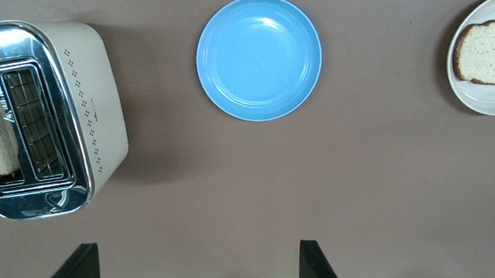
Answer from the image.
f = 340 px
To face the toaster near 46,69 head-on, the hand should translate 19 cm left and 10 cm up.
The blue plate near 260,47 sits 43 cm from the gripper's fingertips.
The fingertips would draw even with the toaster after a forward move of 23 cm.
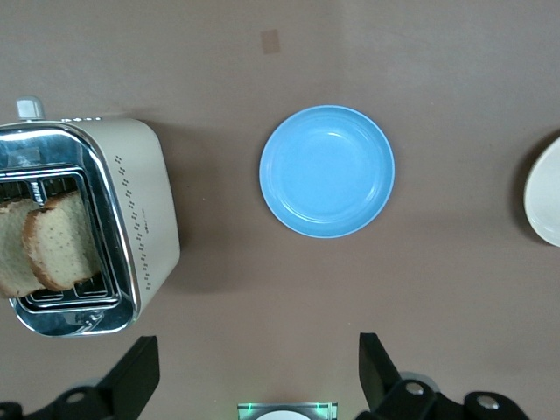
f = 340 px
To face the toaster head-on, the hand should translate 17 cm left and 10 cm up.
The blue plate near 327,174 sits 38 cm from the gripper's fingertips.
The fingertips would draw even with the bread near 18,282 after a forward move of 19 cm.
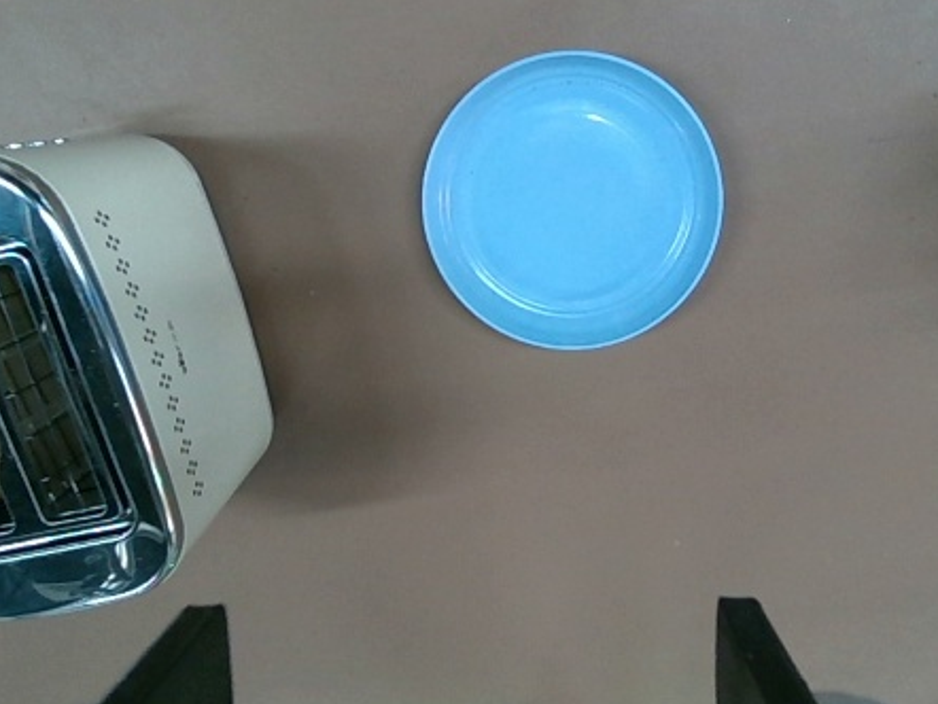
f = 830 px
To face the blue plate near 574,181 head-on, the hand should translate 4 cm right and 11 cm up.
The toaster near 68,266 sits 33 cm from the gripper's fingertips.
The fingertips would draw even with the blue plate after a forward move of 40 cm.
